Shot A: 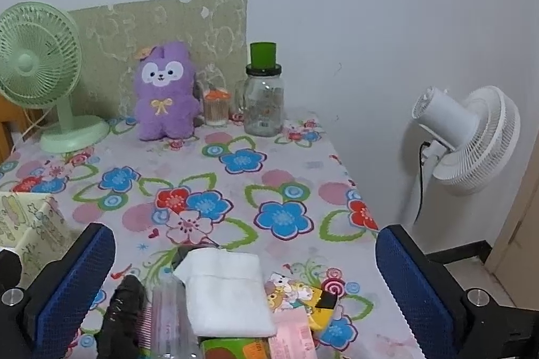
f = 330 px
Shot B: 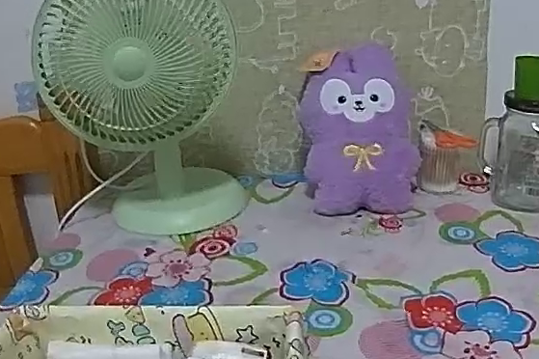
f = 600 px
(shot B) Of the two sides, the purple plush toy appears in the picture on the right.
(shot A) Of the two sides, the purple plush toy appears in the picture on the left.
